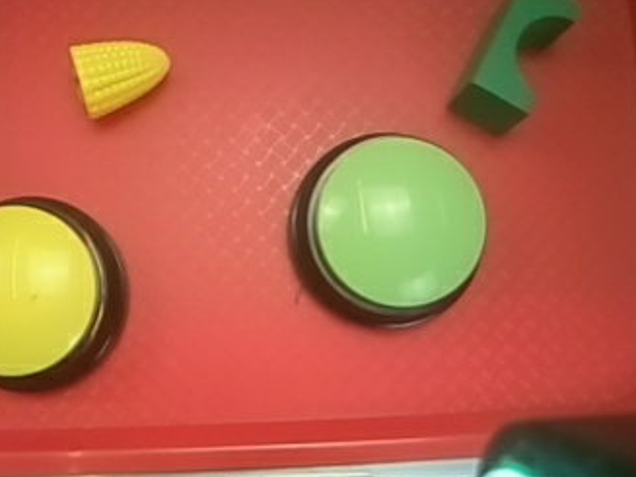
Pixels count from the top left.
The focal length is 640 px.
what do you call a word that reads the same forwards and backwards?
it's called a palindrome.

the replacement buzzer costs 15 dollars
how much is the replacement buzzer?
15 dollars

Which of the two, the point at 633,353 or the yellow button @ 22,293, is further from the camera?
the point at 633,353

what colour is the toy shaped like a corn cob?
the corn cob toy is yellow.

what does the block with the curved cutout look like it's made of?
maybe painted wood or foam

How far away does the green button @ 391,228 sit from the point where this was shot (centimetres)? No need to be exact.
29 cm

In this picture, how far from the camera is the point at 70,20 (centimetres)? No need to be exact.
32 cm

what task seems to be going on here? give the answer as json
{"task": "possibly pressing a button or picking up a small toy on the tray"}

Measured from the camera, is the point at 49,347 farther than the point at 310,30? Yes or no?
no

